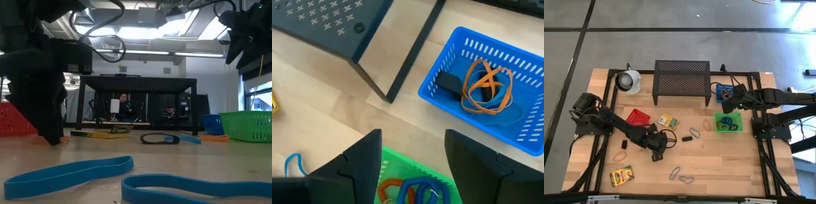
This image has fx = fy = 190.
you're the gripper. is the green basket at 395,190 less than 50cm from your fingertips? Answer in JSON.

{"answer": true}

